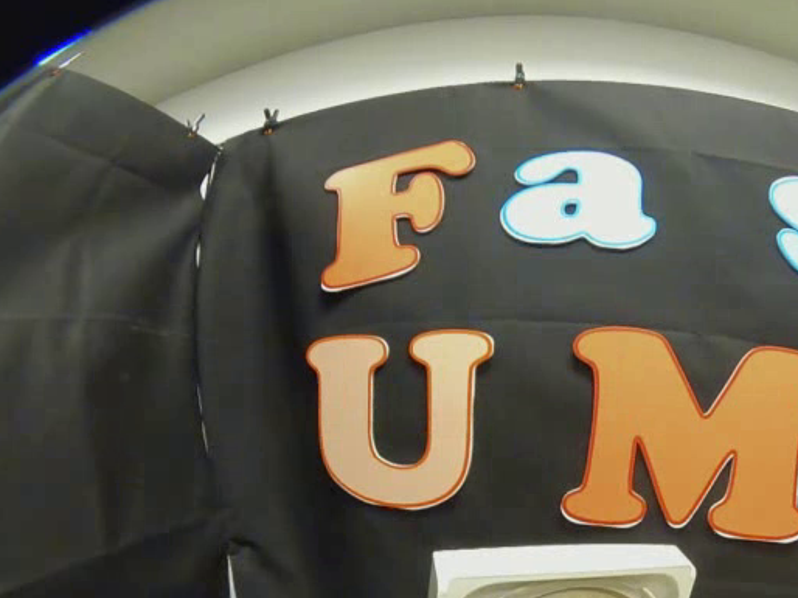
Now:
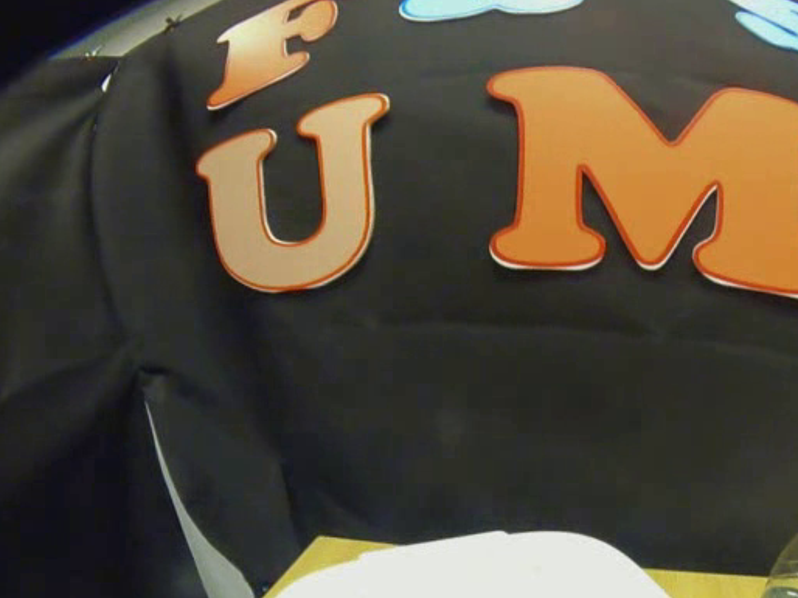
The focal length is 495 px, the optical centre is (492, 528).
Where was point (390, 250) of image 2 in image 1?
[477, 487]
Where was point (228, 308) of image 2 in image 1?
[313, 495]
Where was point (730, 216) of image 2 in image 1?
[739, 480]
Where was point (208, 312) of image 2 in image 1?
[292, 494]
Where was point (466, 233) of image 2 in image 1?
[541, 481]
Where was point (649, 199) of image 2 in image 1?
[682, 468]
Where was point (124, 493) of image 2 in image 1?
out of view
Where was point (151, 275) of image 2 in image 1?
[250, 452]
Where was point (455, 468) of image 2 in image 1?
out of view
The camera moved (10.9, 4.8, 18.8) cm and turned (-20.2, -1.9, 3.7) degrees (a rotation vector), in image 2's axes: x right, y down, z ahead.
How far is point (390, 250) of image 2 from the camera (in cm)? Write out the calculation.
In image 1: (477, 487)
Lens distortion: too large to triangulate
Depth ≈ 47.8 cm
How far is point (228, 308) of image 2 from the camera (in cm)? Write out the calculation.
In image 1: (313, 495)
Lens distortion: too large to triangulate
Depth ≈ 61.0 cm
